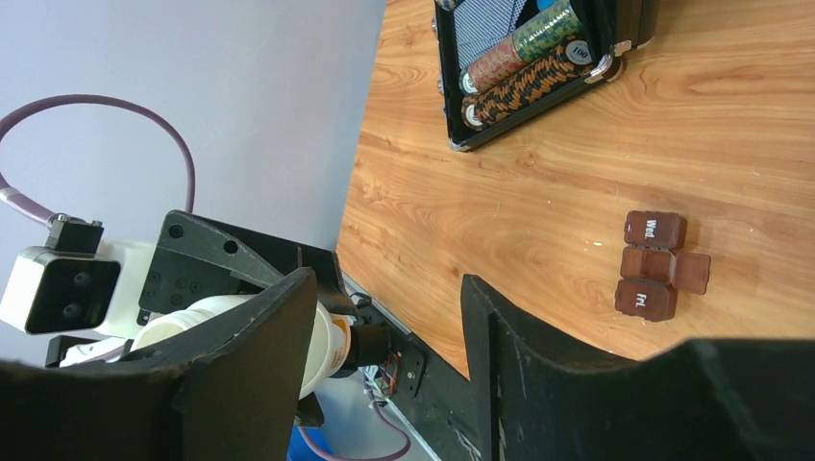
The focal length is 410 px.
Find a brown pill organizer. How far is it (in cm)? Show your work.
Location: (660, 271)
Opposite edges: (657, 321), (672, 213)
Span in pixels = √((672 − 657)² + (321 − 213)²) = 109 px
Real span ≈ 8.4 cm
Depth = focal length × real span ÷ span in pixels = 410 × 8.4 ÷ 109 = 31.6 cm
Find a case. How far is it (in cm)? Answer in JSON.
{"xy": [618, 21], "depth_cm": 30.1}
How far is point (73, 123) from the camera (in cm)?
60.6
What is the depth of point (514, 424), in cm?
7.1
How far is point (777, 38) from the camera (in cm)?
29.0
